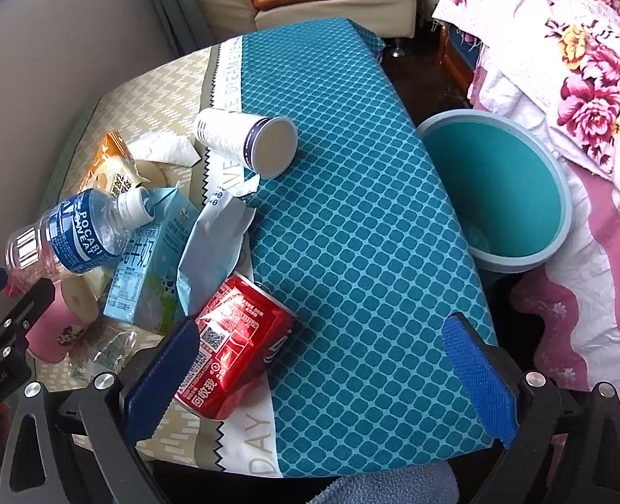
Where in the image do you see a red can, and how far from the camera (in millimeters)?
[234,349], 172 millimeters

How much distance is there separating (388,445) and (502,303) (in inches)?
19.47

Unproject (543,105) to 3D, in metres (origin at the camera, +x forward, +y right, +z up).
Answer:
(0.343, 0.396, 0.244)

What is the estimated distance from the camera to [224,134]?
0.256m

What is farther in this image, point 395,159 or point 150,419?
point 395,159

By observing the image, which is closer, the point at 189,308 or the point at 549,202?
the point at 189,308

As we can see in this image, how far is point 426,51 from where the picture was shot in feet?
3.672

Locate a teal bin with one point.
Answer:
(500, 194)

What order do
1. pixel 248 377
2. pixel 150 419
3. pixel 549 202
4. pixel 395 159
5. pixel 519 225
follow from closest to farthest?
pixel 150 419 → pixel 248 377 → pixel 395 159 → pixel 549 202 → pixel 519 225

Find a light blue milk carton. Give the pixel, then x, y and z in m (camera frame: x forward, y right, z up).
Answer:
(143, 272), at (0.201, -0.127, -0.017)

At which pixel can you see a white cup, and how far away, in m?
(249, 141), 0.237 m

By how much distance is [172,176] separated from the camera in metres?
0.306

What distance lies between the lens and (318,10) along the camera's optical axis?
83.3 cm

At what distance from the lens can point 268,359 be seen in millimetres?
188

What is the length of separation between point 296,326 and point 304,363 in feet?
0.096

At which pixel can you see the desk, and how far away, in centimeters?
(374, 223), 24.1 centimeters

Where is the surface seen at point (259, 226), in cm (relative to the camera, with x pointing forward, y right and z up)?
(25.8, -4.4, 2.2)

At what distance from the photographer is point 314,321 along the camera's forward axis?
0.219m

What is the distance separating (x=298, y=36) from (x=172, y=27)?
0.802 meters

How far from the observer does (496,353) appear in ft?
0.249

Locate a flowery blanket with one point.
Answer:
(615,117)

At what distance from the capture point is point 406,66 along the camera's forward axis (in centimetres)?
109.7

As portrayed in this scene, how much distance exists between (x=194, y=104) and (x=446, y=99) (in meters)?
1.019
